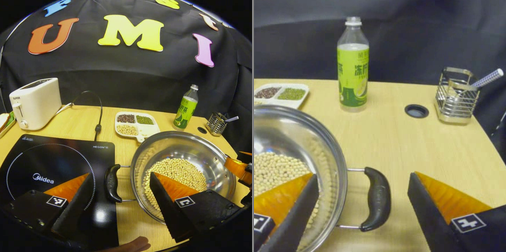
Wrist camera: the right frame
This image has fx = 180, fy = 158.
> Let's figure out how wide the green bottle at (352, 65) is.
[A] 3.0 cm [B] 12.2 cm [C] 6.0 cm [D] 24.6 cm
[C] 6.0 cm
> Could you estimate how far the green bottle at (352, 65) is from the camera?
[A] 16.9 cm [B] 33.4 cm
[B] 33.4 cm
